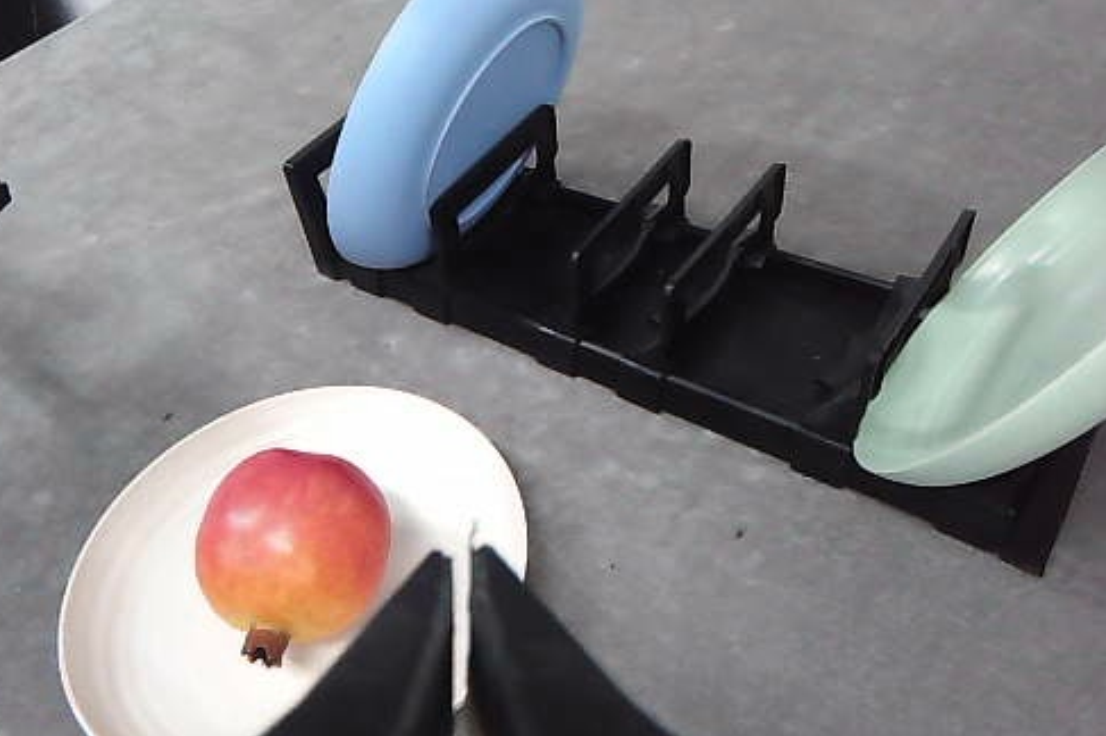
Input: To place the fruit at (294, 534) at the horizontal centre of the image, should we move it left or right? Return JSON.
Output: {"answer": "right"}
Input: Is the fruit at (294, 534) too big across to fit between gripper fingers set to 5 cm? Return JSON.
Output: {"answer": true}
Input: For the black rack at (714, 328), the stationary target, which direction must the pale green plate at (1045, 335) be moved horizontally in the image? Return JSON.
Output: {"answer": "left"}
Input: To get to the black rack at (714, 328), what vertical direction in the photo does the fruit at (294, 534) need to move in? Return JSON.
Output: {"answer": "up"}
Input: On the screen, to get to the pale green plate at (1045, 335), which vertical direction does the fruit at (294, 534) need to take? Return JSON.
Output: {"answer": "up"}
